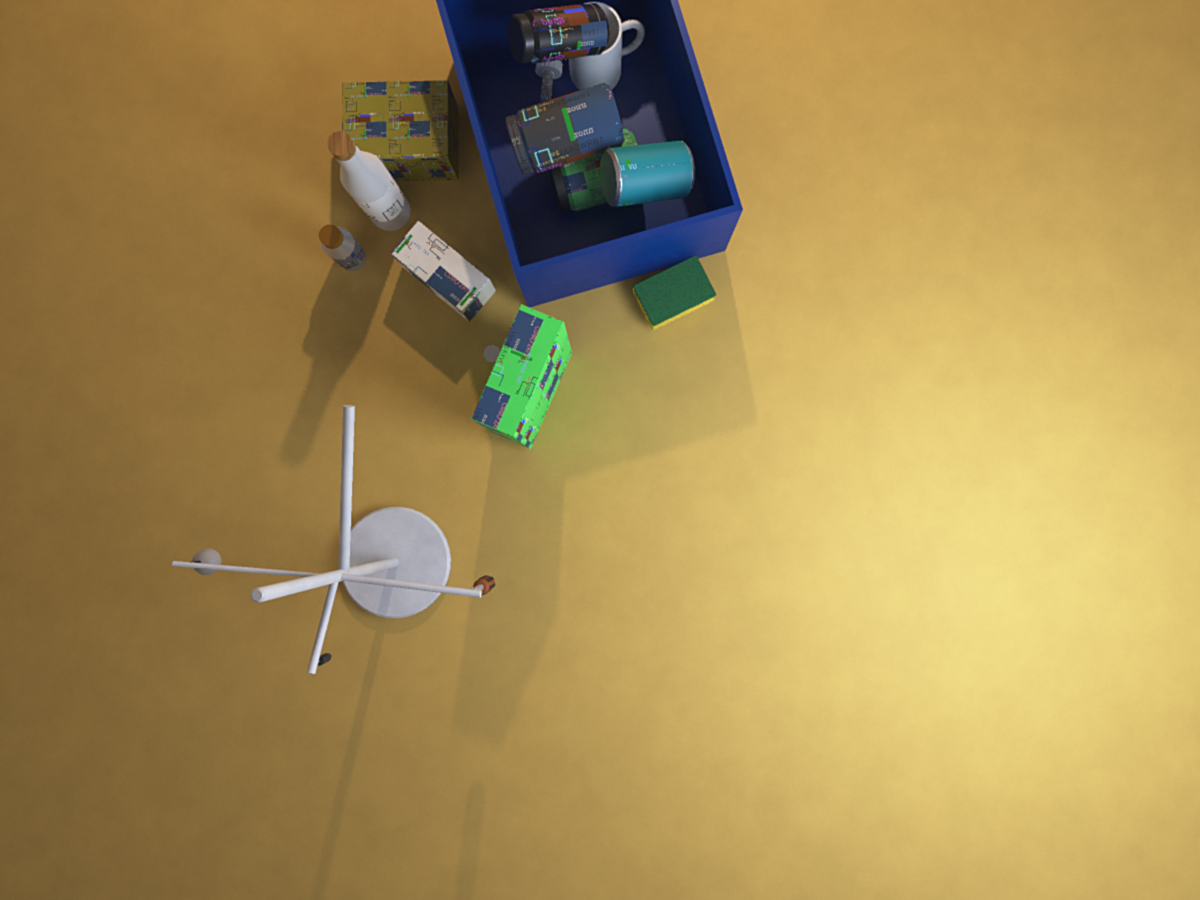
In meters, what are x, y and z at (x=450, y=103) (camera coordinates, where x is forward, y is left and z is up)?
(1.189, 0.212, 0.491)

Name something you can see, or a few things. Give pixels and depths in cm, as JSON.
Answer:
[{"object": "box", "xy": [524, 377], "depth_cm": 101.5}, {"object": "can", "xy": [646, 173], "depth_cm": 108.6}]

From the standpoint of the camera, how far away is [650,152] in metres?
1.091

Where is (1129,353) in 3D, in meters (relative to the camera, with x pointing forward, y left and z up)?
(1.210, -0.763, 0.139)

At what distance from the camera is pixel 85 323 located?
4.065 ft

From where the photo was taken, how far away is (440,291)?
1.167 m

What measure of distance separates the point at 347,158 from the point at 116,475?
0.592m

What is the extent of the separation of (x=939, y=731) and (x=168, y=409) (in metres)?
1.197

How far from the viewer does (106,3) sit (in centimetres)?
127.3

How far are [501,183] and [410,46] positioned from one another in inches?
10.01

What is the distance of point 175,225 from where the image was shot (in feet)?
4.092

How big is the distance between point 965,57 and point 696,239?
1.710ft

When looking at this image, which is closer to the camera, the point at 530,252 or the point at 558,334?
the point at 558,334

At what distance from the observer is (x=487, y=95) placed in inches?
49.22

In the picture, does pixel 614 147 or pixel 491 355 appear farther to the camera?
pixel 491 355

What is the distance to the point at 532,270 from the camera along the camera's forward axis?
3.478ft

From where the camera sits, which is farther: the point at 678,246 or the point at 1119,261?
the point at 1119,261

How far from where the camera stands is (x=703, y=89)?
3.520ft
